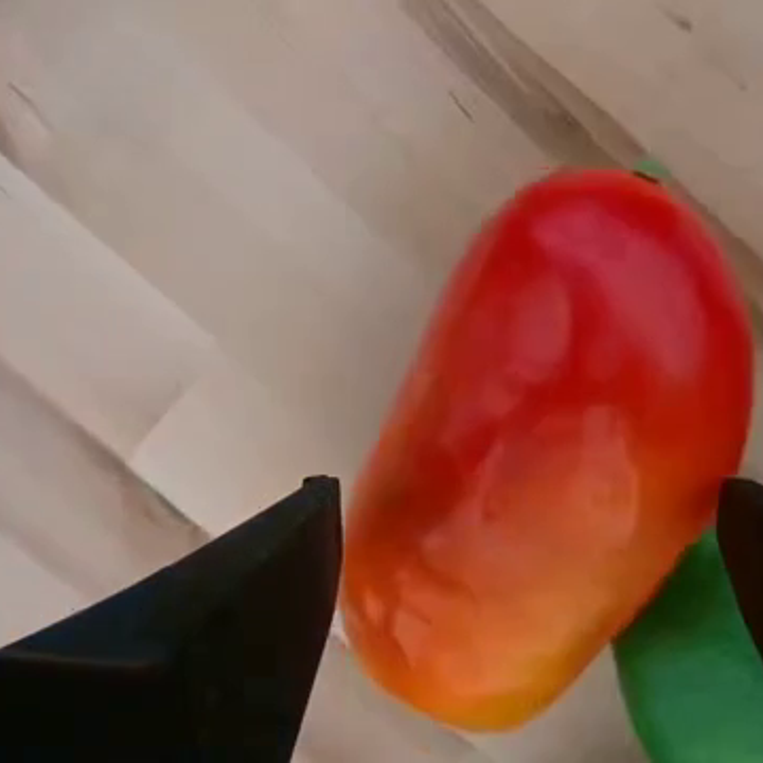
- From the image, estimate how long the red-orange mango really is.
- 88 millimeters
